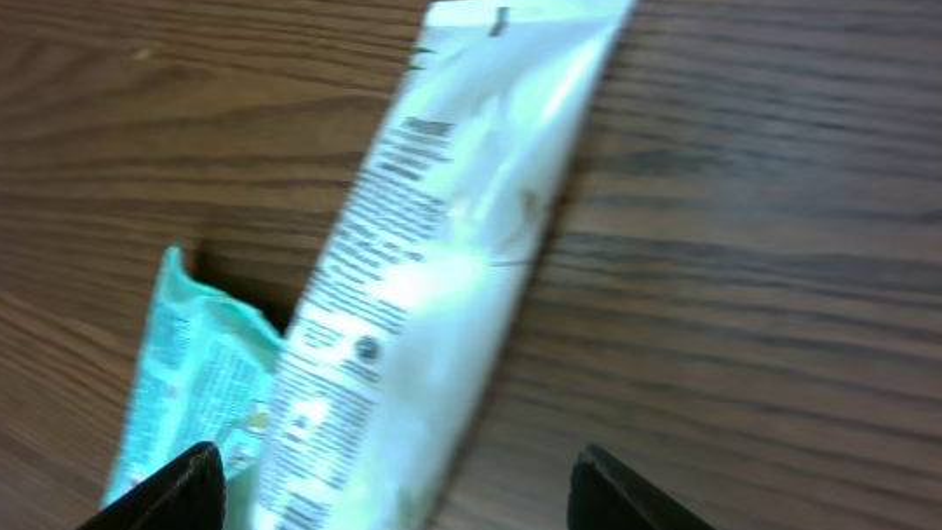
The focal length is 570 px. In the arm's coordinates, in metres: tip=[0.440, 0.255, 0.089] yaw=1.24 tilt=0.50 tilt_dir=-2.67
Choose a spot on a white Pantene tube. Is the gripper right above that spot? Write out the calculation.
White Pantene tube: pixel (408, 302)
Where the gripper would land: (478, 378)
Gap right in the image ≈ -0.017 m
Gap up in the image ≈ 0.021 m
Image right, in the arm's axes = (cos(yaw), sin(yaw)) = (cos(1.24), sin(1.24)) = (0.325, 0.946)
Image up, in the arm's axes = (-sin(yaw), cos(yaw)) = (-0.946, 0.325)
Move = gap right * image right + gap up * image up = -0.017 * (0.325, 0.946) + 0.021 * (-0.946, 0.325) = (-0.025, -0.009) m
New position = tip + move = (0.440, 0.255) + (-0.025, -0.009) = (0.415, 0.246) m
Distance to move = sqrt((-0.025)^2 + (-0.009)^2) = 0.027 m
Lined up (within 0.02 m)? 0.027 >= 0.02, so no
